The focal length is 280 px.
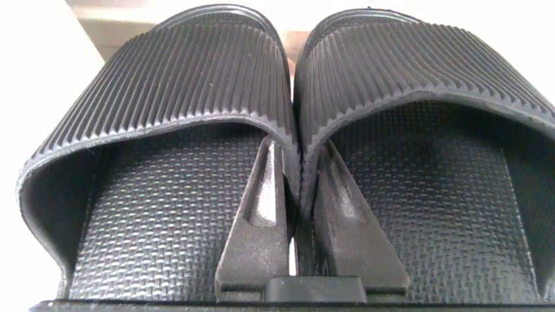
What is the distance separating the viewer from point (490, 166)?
119mm

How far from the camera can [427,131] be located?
128mm

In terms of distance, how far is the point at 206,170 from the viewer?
11.9 centimetres

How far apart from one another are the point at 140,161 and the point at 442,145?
0.131 m

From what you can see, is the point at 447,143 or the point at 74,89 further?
the point at 74,89

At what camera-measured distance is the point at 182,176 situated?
117 millimetres

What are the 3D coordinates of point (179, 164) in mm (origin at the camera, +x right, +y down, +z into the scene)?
(-40, 4, 120)

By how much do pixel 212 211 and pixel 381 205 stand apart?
0.067 meters

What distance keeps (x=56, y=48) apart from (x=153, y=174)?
14.4 centimetres

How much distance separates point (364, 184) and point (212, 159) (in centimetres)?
6.4

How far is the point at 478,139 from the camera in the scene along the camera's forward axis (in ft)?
0.406

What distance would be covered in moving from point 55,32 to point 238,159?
156 mm

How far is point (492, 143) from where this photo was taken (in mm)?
122

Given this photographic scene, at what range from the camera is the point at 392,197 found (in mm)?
115

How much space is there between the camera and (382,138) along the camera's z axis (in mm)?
127

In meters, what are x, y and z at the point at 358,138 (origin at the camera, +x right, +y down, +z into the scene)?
(0.036, -0.007, 0.126)

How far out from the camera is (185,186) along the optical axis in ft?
0.375

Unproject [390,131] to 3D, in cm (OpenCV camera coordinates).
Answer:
(5.1, -1.0, 12.8)

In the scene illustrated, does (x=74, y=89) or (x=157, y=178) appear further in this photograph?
(x=74, y=89)
